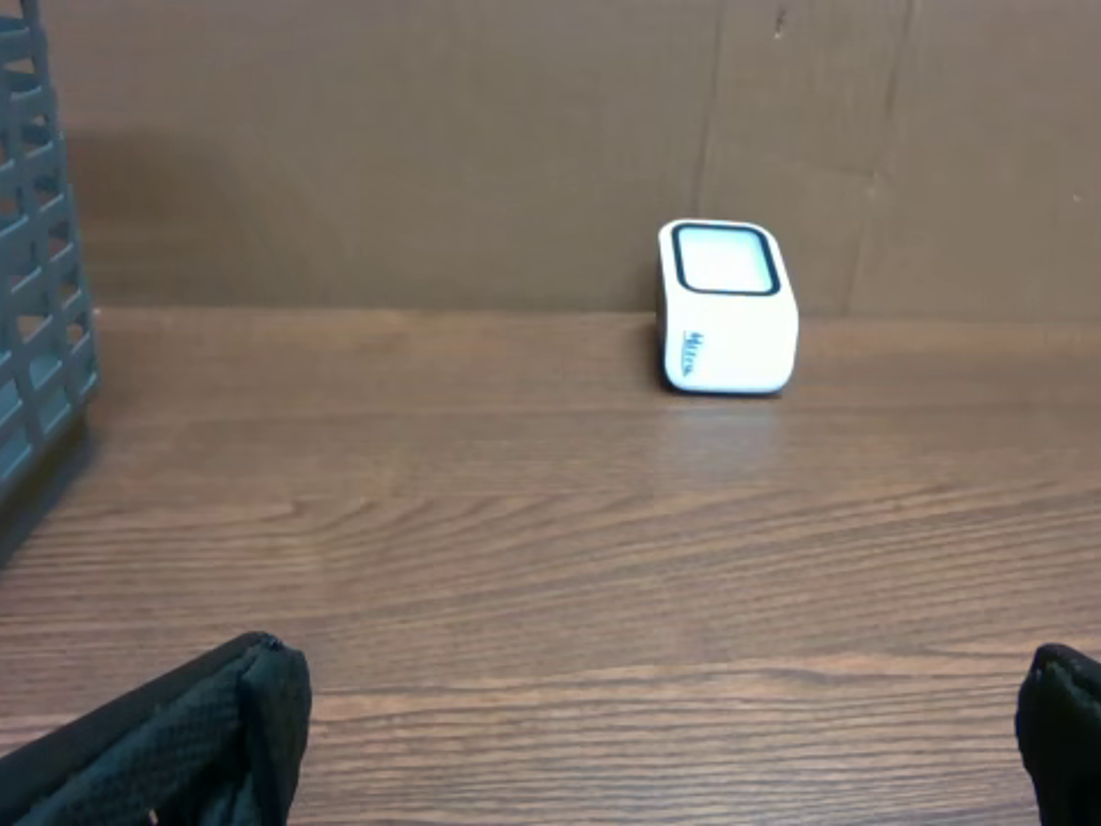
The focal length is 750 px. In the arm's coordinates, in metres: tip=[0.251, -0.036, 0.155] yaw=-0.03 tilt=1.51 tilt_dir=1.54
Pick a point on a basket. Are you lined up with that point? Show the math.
Basket: at (8, 365)
Going straight down, the gripper lands: below the image
Error right in the image ≈ -0.265 m
Error up in the image ≈ 0.212 m
Image right, in the arm's axes = (cos(yaw), sin(yaw)) = (cos(-0.03), sin(-0.03)) = (1.000, -0.030)
Image up, in the arm's axes = (-sin(yaw), cos(yaw)) = (0.030, 1.000)
Move = error right × image right + error up × image up = -0.265 × (1.000, -0.030) + 0.212 × (0.030, 1.000) = (-0.259, 0.220) m
Target = tip + move = (0.251, -0.036) + (-0.259, 0.220) = (-0.008, 0.184) m
Distance to move = √((-0.259)² + 0.220²) = 0.340 m
Lined up (within 0.02 m)? 0.340 ≥ 0.02, so no
